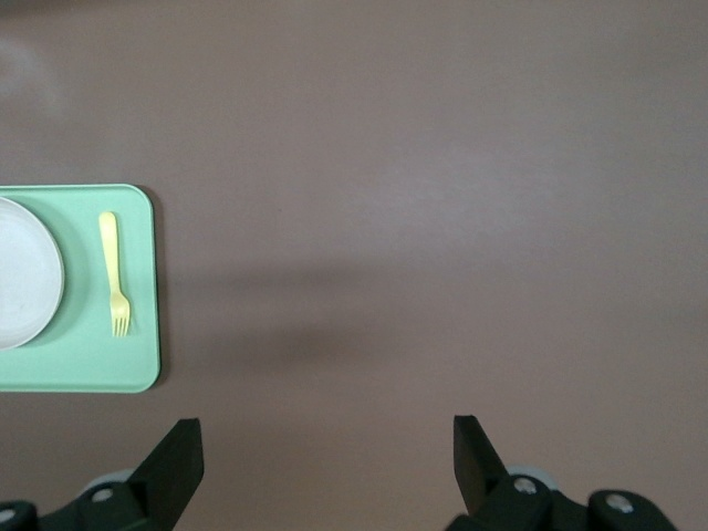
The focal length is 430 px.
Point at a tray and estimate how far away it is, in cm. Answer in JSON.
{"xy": [100, 358], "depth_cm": 55.2}
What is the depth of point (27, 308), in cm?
55.1
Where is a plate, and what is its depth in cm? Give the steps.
Location: (23, 287)
Opposite edges: (32, 214), (32, 339)
Apparent size = 339 - 214 = 125 px
Physical size ≈ 16.0 cm
Depth = focal length * physical size / apparent size = 430 * 16.0 / 125 = 55.0 cm
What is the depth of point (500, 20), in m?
0.496
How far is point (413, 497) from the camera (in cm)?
54.7
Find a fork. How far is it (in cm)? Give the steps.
Location: (115, 273)
Opposite edges: (107, 211), (123, 335)
Apparent size = sqrt((123 - 107)^2 + (335 - 211)^2) = 125 px
Physical size ≈ 15.9 cm
Depth = focal length * physical size / apparent size = 430 * 15.9 / 125 = 54.7 cm
